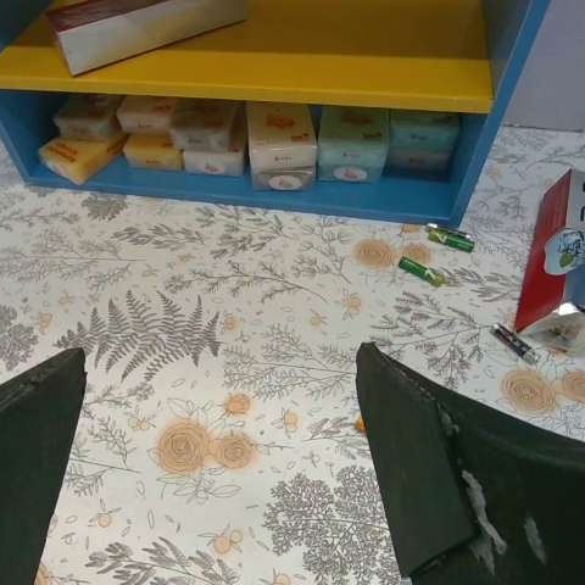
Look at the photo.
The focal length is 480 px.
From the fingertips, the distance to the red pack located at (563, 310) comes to 13.6 inches.
